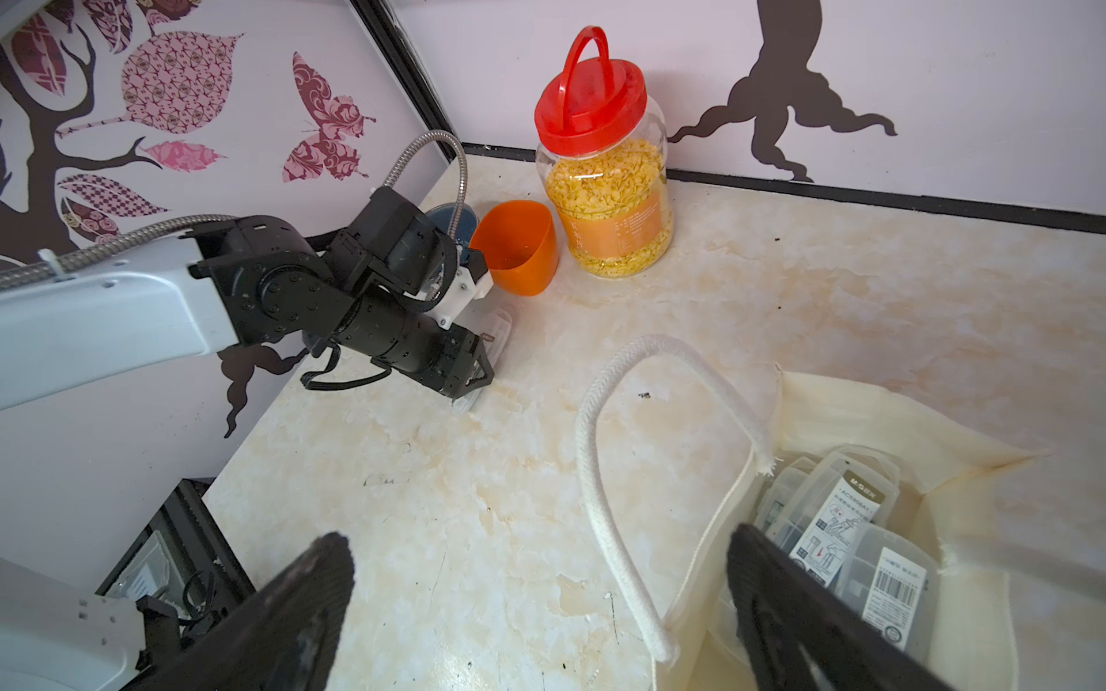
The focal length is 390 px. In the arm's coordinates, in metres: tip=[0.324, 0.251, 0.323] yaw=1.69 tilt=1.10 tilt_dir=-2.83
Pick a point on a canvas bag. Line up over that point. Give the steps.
Canvas bag: at (923, 442)
Spot straight below the gripper: (663, 604)
Error right in the picture ~ 0.177 m
Error up in the picture ~ 0.073 m
Picture right, in the arm's axes = (cos(yaw), sin(yaw)) = (cos(1.69), sin(1.69)) = (-0.119, 0.993)
Picture up, in the arm's axes = (-sin(yaw), cos(yaw)) = (-0.993, -0.119)
Move = error right * picture right + error up * picture up = 0.177 * (-0.119, 0.993) + 0.073 * (-0.993, -0.119) = (-0.094, 0.167) m
New position = tip + move = (0.324, 0.251) + (-0.094, 0.167) = (0.230, 0.418) m
Length of the move = sqrt((-0.094)**2 + 0.167**2) = 0.192 m
Lined up already (within 0.02 m)? 0.192 >= 0.02, so no
